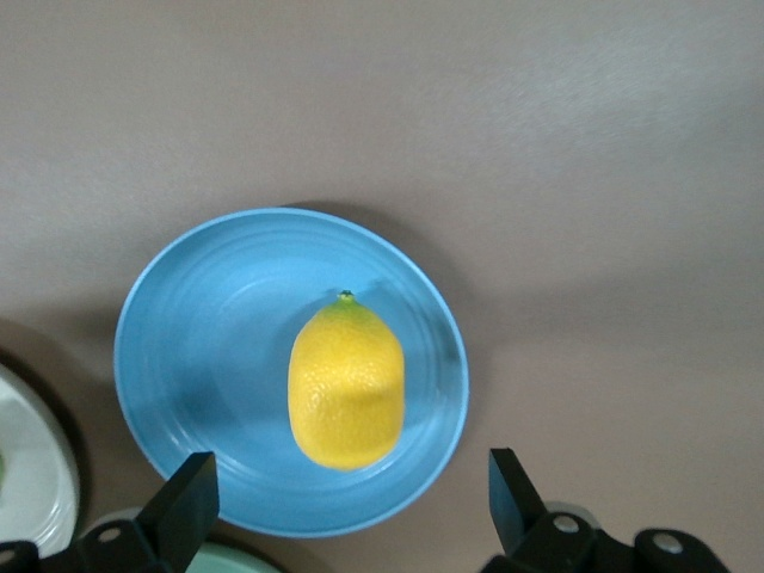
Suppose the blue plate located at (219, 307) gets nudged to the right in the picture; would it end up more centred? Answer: yes
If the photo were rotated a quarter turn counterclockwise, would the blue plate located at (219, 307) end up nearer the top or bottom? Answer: bottom
